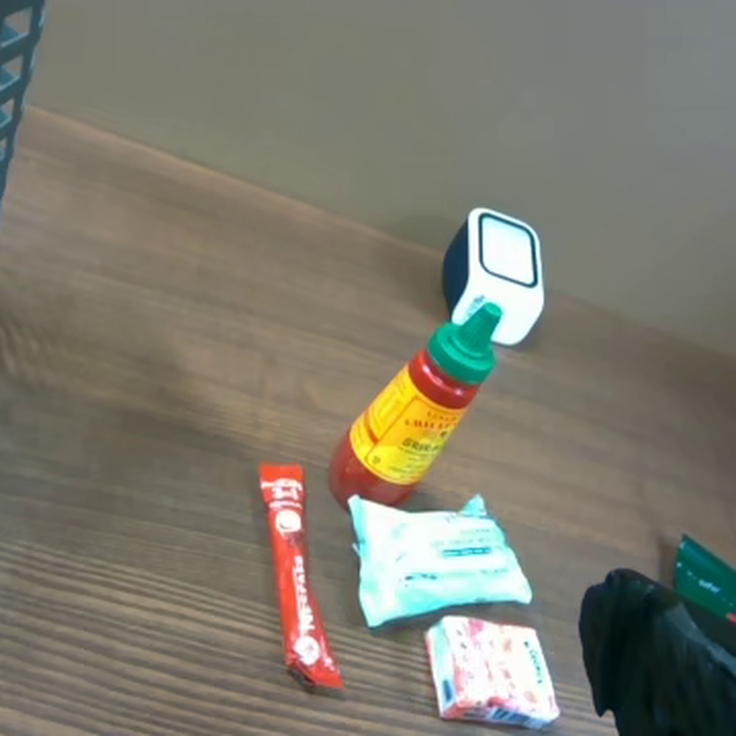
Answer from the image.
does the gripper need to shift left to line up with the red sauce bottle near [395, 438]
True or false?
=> false
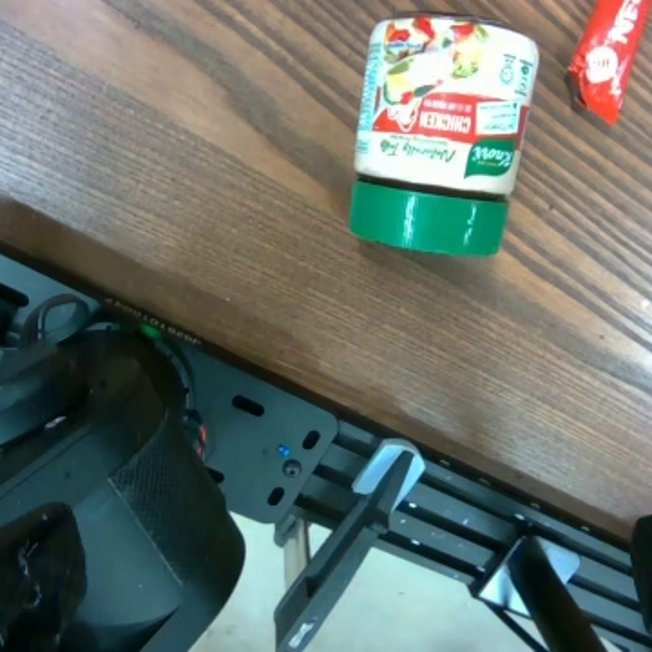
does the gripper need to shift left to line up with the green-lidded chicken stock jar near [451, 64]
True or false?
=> false
